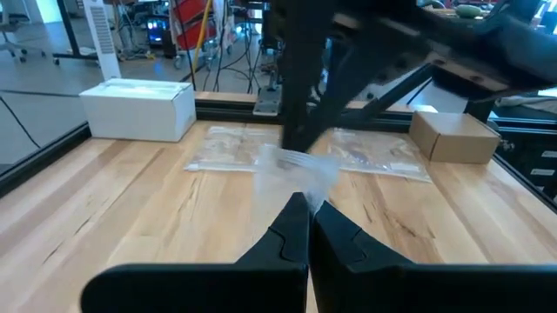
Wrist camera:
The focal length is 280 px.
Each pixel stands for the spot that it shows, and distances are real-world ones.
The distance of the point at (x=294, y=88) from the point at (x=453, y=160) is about 0.453 m.
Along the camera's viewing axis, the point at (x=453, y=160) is 0.476 m out.
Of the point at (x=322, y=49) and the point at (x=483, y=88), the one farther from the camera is the point at (x=483, y=88).
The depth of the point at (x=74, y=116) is 2.273 m.
